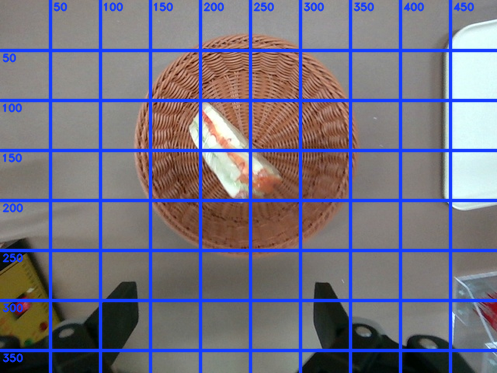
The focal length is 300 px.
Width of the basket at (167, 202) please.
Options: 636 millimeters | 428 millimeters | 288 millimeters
288 millimeters
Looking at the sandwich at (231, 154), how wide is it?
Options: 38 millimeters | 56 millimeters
56 millimeters
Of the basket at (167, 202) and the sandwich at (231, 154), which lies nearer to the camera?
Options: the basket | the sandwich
the sandwich
